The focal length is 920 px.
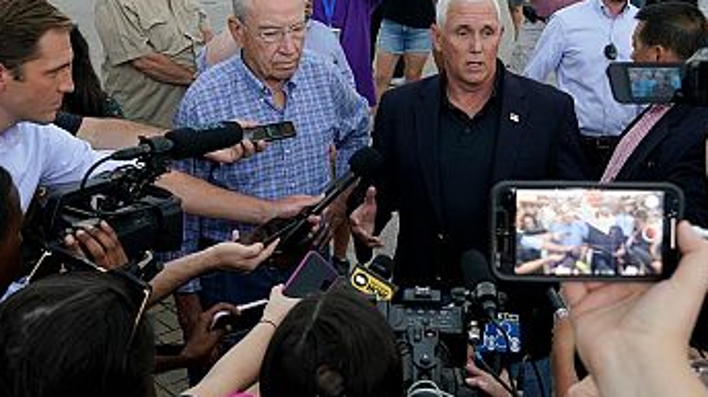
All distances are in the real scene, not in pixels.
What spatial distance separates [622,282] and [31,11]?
220 centimetres

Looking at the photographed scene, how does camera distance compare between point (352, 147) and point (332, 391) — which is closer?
point (332, 391)

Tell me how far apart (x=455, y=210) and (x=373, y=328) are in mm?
1607

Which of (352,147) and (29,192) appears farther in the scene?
(352,147)

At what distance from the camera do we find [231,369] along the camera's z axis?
2063 mm

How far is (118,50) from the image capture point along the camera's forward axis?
186 inches

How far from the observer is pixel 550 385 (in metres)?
2.82

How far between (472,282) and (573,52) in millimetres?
2675

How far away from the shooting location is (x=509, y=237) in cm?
141

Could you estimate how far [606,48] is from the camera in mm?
4680

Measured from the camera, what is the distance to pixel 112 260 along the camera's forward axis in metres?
2.27

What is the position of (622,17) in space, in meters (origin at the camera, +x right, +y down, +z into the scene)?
(1.44, -0.97, 4.79)

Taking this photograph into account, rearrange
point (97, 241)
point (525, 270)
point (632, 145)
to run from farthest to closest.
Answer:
point (632, 145), point (97, 241), point (525, 270)

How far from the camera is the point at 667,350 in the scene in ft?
3.79

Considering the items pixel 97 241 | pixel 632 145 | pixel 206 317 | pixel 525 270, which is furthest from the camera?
pixel 632 145

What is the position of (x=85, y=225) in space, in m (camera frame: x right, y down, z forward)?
(-0.65, 0.06, 2.26)

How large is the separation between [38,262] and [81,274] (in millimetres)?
508

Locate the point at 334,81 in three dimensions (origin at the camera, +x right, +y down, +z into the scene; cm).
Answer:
(-8, -46, 361)

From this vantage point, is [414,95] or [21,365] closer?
[21,365]

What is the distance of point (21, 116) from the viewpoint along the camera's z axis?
2885 mm

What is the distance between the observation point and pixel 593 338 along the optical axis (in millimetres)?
1222

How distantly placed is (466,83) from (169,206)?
131cm

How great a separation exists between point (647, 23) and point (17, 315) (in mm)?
2767
